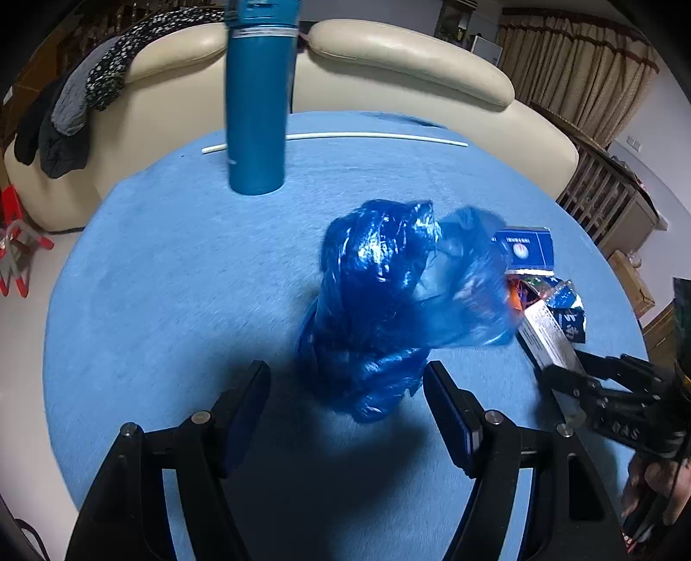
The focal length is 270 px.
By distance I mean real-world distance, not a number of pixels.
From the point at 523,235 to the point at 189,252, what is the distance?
252mm

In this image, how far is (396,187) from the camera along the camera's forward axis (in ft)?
0.991

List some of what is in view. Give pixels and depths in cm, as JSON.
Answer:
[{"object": "tall teal flask", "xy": [257, 108], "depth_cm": 18.3}, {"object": "thin white rod", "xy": [366, 135], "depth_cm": 40.1}, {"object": "crumpled blue plastic bag", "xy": [388, 302], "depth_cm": 10.0}]

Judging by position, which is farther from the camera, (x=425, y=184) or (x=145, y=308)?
(x=425, y=184)

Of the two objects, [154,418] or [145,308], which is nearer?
[154,418]

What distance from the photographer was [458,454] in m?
0.070

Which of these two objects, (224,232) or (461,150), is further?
(461,150)

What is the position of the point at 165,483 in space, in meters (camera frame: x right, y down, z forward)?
(-0.097, 0.101, 0.092)

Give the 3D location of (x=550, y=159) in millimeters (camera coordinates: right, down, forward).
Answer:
(616, -409, 535)

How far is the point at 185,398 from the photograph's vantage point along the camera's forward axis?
125mm

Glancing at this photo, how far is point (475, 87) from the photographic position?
1.370 ft

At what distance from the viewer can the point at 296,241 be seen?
0.708ft

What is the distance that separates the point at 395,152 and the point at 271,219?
26.8cm

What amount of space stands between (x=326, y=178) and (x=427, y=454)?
28.7 centimetres

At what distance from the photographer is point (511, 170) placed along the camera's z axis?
0.496 m

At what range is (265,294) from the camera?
179 millimetres

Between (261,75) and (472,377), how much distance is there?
289 millimetres

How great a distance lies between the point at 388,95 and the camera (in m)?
0.483
